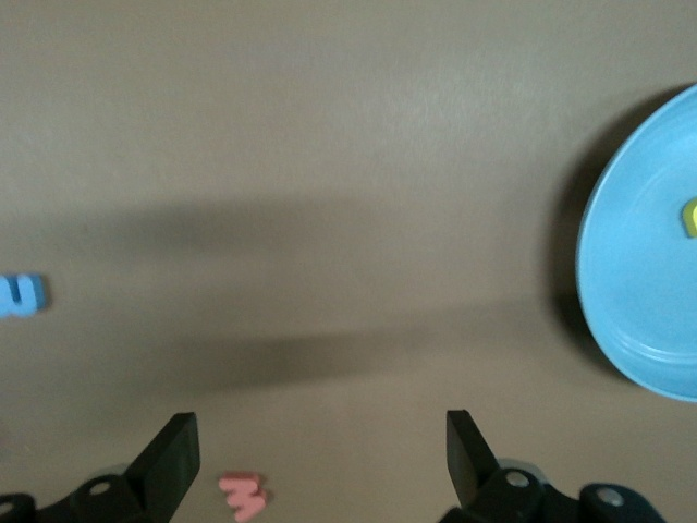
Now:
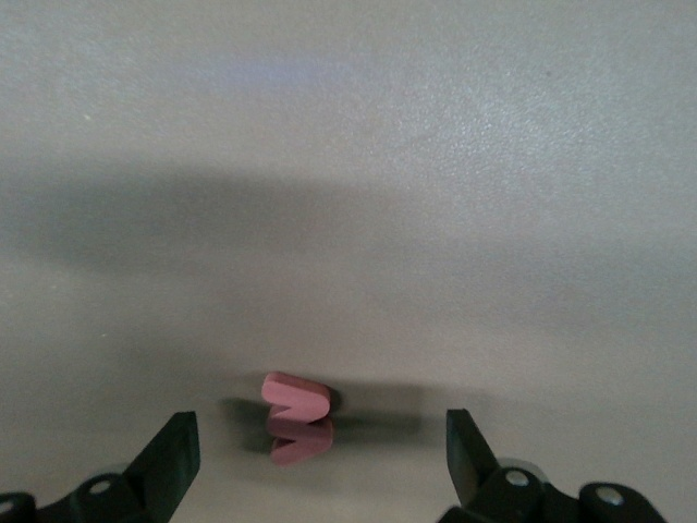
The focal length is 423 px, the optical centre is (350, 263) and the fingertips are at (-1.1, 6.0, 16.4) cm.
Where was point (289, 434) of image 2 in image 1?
[239, 503]
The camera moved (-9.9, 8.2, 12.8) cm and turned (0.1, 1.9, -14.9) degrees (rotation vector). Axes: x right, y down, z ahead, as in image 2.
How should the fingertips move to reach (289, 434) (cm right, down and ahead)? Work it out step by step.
In image 1: (239, 503)
Lens distortion: small
With the camera's turn undone = (239, 503) rotated by (-0.1, -1.9, 14.9) degrees = (165, 468)
Parallax in x = 165 - 289 = -124 px
Pixels from centre = 165 - 350 = -185 px
Depth = (focal length × move right - pixels from centre × move ahead) / parallax = (423 × (-9.9) - (-185) × 12.8) / (-124) = (-4187.7 - (-2368)) / (-124) = -1819.7 / (-124) = 14.7 cm
Right of the camera = (x - centre x) × depth / focal length = (289 - 350) × 14.7 / 423 = -2.1 cm
Down from the camera = (y - centre y) × depth / focal length = (434 - 263) × 14.7 / 423 = 5.9 cm
From the fingertips = (right, down, depth) - fingertips = (-2.1, 5.9, 14.7) - (-1.1, 6.0, 16.4) = (-1.0, -0.1, -1.7) cm
Between the fingers? yes
